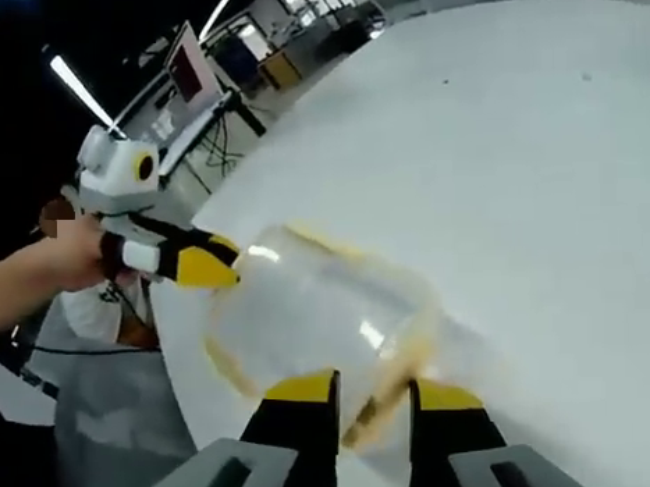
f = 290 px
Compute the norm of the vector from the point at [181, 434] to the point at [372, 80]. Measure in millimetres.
approx. 714 millimetres
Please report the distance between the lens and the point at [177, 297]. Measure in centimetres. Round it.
approx. 49 centimetres
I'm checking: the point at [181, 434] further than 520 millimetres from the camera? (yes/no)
no
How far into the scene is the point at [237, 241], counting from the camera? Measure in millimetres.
approx. 448 millimetres
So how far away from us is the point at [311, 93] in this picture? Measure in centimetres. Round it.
approx. 76 centimetres
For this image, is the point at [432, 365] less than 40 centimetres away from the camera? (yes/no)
yes
